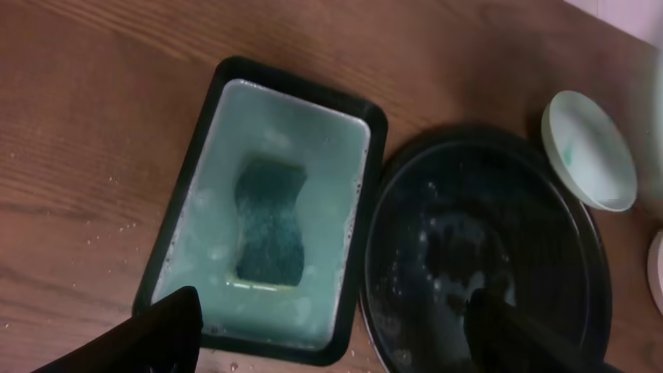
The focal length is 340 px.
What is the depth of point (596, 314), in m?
0.433
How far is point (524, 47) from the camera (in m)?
0.511
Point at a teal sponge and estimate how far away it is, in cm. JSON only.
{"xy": [268, 224], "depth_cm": 33.9}
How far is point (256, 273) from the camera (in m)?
0.327
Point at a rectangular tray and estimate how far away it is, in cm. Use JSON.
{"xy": [170, 244], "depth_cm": 31.2}
